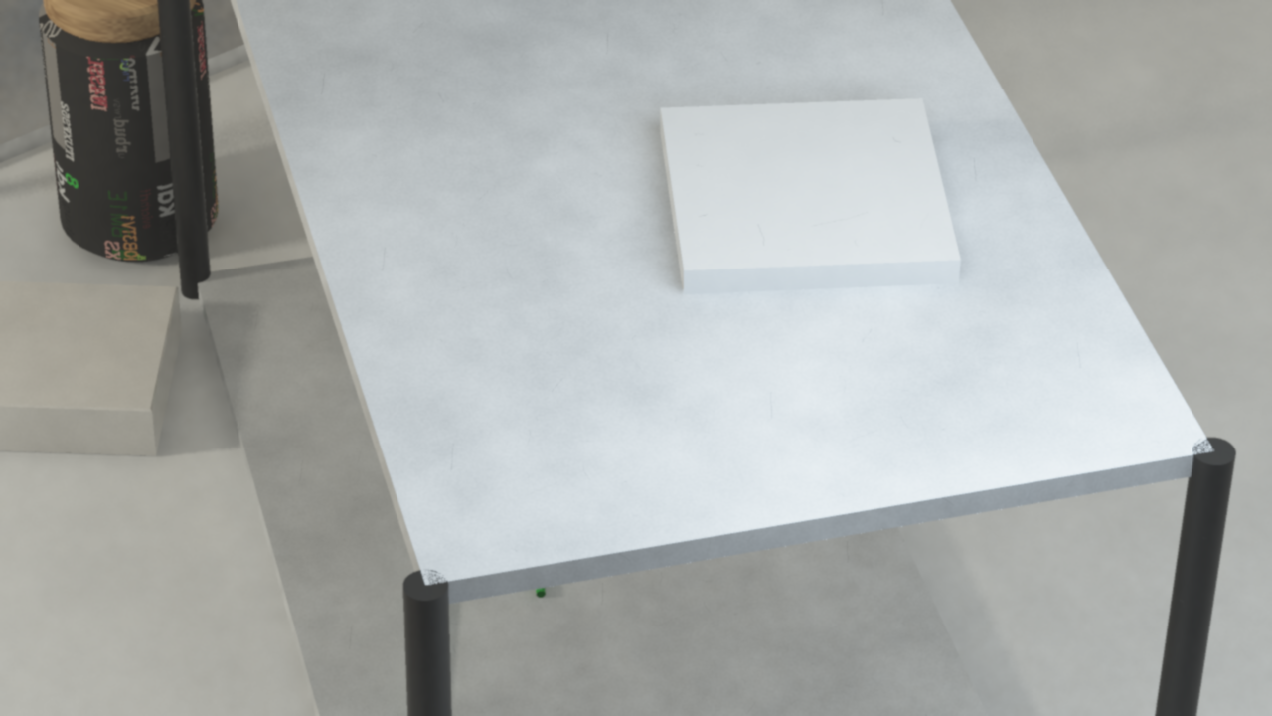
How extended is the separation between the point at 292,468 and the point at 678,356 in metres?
0.38

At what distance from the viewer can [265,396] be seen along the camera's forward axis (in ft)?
4.99

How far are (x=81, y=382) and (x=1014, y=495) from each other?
522 mm

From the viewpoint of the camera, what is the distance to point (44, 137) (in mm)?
1666

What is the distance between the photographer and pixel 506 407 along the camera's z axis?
44.23 inches

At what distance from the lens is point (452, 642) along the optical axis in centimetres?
141.2

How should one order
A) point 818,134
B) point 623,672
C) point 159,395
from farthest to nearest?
point 159,395 → point 623,672 → point 818,134

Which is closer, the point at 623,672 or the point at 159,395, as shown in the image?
the point at 623,672

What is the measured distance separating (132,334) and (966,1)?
18.16 inches

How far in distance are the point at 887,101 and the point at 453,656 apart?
0.994ft

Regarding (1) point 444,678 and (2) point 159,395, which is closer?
(1) point 444,678

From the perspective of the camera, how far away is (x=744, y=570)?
1.45 m

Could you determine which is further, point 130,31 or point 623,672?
point 130,31

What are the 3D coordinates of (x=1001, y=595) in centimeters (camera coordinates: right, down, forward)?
(14.1, 9.2, 144.9)

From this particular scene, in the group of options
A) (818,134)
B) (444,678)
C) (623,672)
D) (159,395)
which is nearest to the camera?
(444,678)

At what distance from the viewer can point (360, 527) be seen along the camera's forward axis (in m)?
1.46

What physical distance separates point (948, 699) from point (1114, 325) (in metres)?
0.27

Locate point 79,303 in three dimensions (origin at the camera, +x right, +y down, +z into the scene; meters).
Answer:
(-0.229, -0.022, 1.541)

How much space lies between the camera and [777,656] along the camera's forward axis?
1.41m

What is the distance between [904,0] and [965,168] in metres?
0.10

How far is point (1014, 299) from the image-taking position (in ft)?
3.83

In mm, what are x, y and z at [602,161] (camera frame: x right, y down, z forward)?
(-11, -64, 1220)

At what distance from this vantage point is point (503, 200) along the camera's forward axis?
3.947ft
